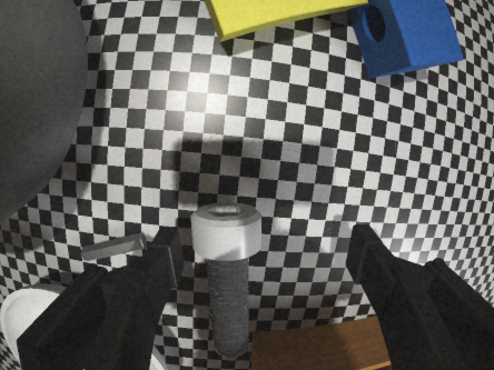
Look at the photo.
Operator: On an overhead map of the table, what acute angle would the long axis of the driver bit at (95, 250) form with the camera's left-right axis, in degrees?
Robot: 15
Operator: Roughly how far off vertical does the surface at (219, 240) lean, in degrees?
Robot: 79
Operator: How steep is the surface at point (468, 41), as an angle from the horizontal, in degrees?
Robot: 0
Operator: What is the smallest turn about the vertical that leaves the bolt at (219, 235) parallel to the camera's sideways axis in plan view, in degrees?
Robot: 90
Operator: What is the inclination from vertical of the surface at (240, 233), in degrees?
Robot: 69
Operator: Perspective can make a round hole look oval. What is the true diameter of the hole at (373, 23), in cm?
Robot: 1.9
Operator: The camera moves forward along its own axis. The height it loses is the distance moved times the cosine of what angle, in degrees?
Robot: 13
